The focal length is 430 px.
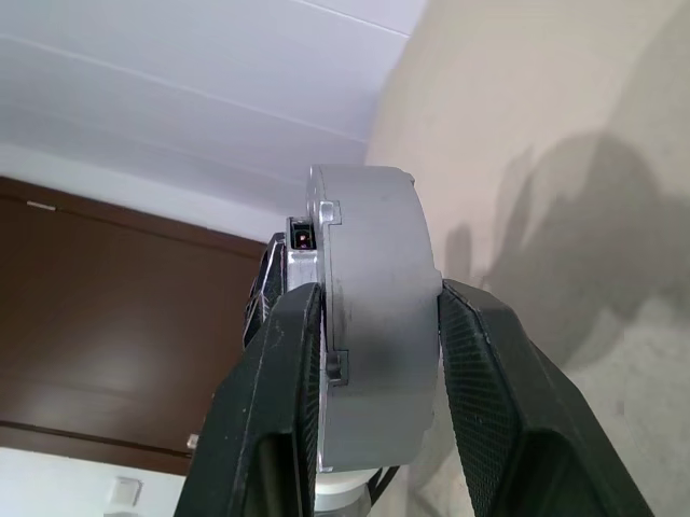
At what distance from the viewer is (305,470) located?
0.064 m

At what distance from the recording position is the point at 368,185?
4.56 inches

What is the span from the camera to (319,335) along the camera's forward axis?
8.8 centimetres

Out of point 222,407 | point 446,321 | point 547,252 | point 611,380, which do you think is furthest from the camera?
point 547,252

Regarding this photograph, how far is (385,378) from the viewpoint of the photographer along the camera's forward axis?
0.315 feet

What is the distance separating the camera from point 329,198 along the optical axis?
0.110 m

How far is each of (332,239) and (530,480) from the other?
6.1 cm

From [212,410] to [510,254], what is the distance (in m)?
0.178

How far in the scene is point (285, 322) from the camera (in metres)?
0.078

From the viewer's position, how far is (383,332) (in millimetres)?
95

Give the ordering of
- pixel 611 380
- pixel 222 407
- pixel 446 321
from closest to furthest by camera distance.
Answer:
pixel 222 407 < pixel 446 321 < pixel 611 380

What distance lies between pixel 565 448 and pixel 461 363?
2.4 centimetres

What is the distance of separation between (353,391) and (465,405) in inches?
1.03

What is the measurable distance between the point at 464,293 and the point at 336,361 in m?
0.031

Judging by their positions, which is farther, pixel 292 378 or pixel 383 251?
pixel 383 251

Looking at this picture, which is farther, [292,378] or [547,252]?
[547,252]

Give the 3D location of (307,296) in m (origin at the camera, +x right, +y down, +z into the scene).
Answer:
(-0.007, 0.008, 0.090)

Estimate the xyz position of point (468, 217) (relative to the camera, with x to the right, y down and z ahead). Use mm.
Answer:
(79, -25, 260)

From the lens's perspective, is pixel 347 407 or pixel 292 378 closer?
pixel 292 378

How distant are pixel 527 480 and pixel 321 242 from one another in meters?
0.063

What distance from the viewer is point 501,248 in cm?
21.7

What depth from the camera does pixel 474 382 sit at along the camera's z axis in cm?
7.4

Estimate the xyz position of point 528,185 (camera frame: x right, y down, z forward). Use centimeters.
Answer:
(9.1, -3.5, 20.4)
